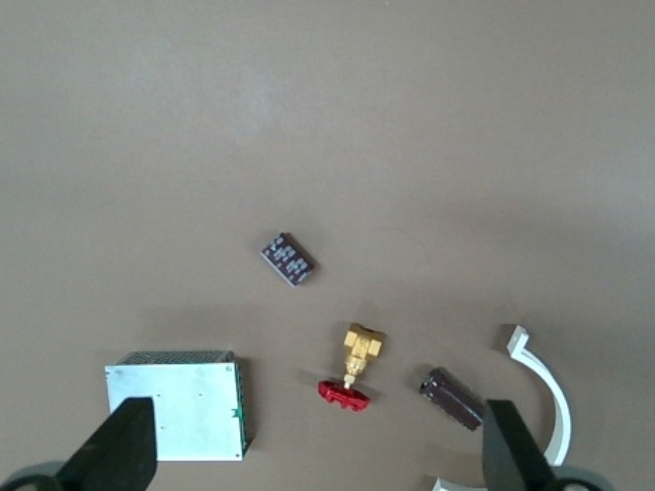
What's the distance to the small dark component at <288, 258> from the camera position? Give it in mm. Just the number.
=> 528
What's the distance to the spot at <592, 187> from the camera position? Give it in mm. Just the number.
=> 505
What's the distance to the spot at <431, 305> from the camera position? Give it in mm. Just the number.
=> 542
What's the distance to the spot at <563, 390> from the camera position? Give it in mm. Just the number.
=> 538
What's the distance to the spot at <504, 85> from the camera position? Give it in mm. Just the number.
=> 501
